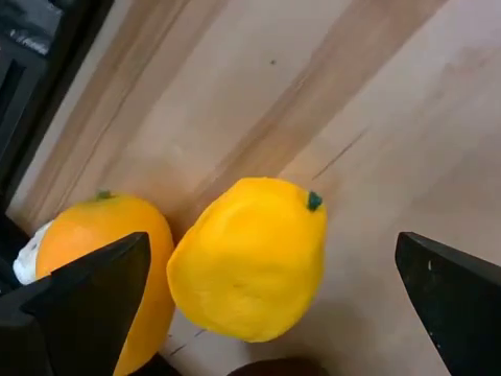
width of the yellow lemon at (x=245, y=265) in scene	4.5 centimetres.
